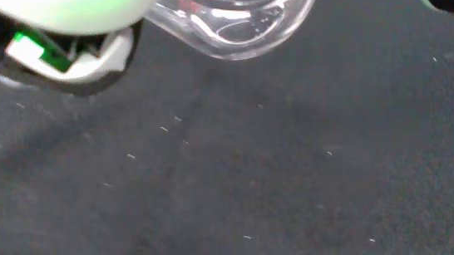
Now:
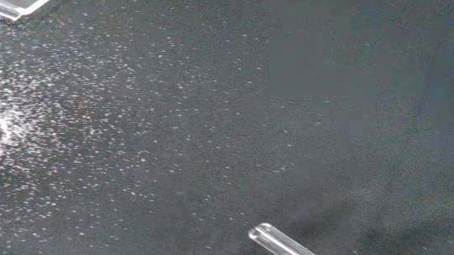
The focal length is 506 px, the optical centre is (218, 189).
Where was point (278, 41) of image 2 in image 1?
out of view
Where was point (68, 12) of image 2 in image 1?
out of view
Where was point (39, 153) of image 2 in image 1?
out of view
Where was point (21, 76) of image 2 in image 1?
out of view
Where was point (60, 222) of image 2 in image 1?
out of view
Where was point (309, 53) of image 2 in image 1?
out of view
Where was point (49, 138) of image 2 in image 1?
out of view
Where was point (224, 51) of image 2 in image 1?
out of view
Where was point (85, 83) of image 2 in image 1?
out of view
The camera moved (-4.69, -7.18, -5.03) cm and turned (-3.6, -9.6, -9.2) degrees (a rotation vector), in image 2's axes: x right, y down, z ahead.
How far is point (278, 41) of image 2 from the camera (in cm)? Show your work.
Match in image 1: out of view, so can't triangulate
Depth by eye ≈ 42.7 cm
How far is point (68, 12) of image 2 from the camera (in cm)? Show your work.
Match in image 1: out of view, so can't triangulate
Depth by eye ≈ 44.1 cm
